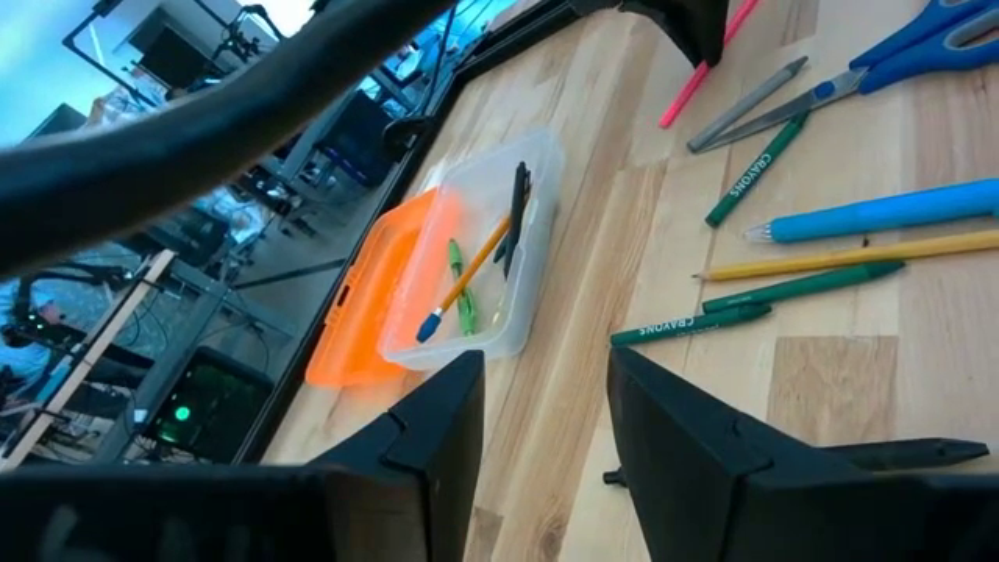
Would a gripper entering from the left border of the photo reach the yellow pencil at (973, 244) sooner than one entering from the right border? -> No
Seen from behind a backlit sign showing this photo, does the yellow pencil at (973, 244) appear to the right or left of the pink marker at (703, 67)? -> Left
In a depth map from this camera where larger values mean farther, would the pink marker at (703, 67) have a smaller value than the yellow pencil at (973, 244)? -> No
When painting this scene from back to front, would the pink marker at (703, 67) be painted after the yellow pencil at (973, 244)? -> No
